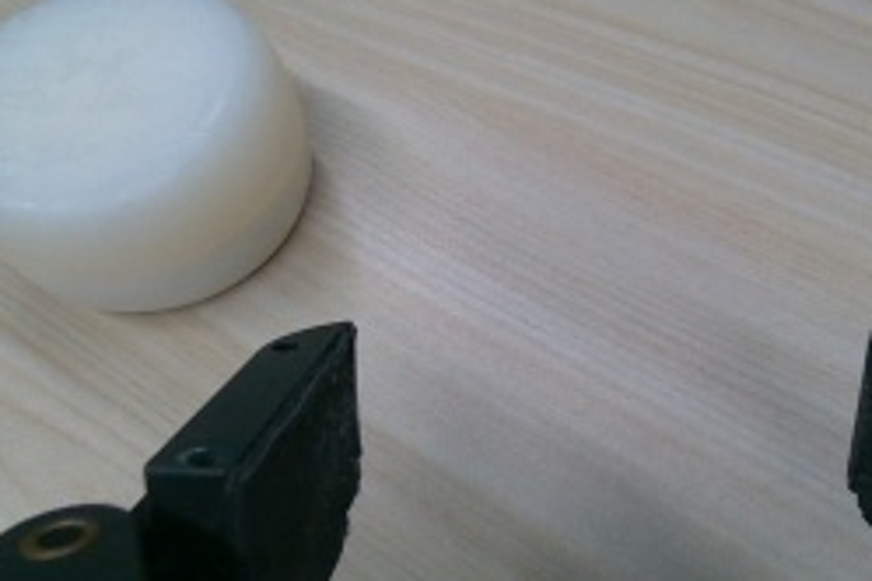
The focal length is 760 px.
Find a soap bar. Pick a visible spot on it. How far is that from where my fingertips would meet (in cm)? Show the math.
Where the fingertips would meet: pixel (590, 373), depth ≈ 11.2 cm
Soap bar: pixel (120, 141), depth ≈ 13.4 cm
Forward = object depth - fingertip depth = 13.4 - 11.2 = 2.2 cm
Right of the fingertips ≈ -8.1 cm
Down from the fingertips ≈ -3.9 cm
Straight-line distance = sqrt(forward^2 + right^2 + down^2) = sqrt(2.2^2 + (-8.1)^2 + (-3.9)^2) = 9.3 cm
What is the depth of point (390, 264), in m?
0.16
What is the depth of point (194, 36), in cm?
14.6
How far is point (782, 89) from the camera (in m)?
0.18
